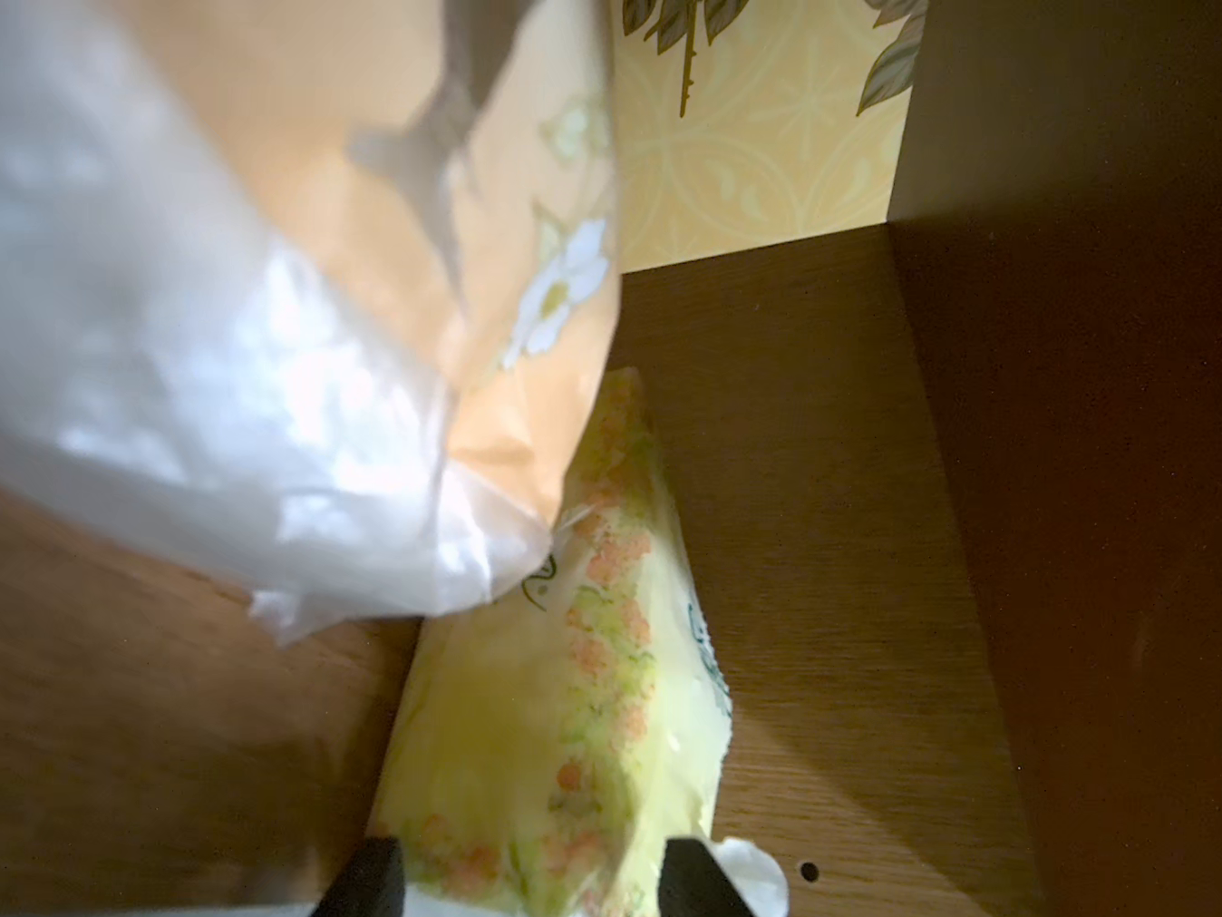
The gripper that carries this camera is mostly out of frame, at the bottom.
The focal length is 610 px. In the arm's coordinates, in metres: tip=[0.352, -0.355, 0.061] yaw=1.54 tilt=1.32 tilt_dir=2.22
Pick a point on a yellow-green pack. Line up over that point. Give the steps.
Yellow-green pack: pixel (543, 754)
Going straight down, the gripper lands at: (523, 871)
Error right in the image: about 0.005 m
Error up in the image: about 0.016 m
Image right, in the arm's axes = (cos(yaw), sin(yaw)) = (cos(1.54), sin(1.54)) = (0.031, 1.000)
Image up, in the arm's axes = (-sin(yaw), cos(yaw)) = (-1.000, 0.031)
Move = error right * image right + error up * image up = 0.005 * (0.031, 1.000) + 0.016 * (-1.000, 0.031) = (-0.016, 0.005) m
Goal = tip + move = (0.352, -0.355) + (-0.016, 0.005) = (0.336, -0.350) m
Distance to move = sqrt((-0.016)^2 + 0.005^2) = 0.017 m
Lined up before moving (within 0.02 m)? 0.017 < 0.02, so yes
